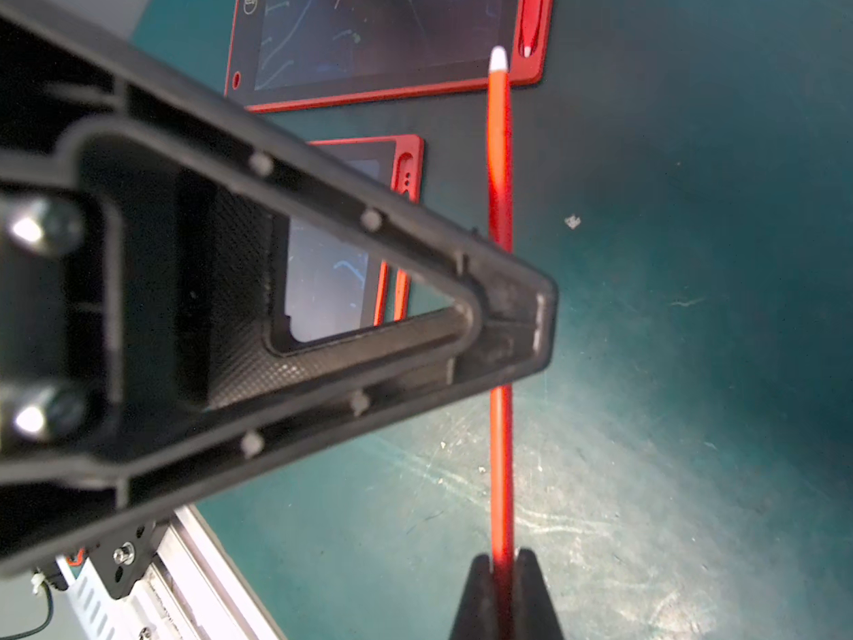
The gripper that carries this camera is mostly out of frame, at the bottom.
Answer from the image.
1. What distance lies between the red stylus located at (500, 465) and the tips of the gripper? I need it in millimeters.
24
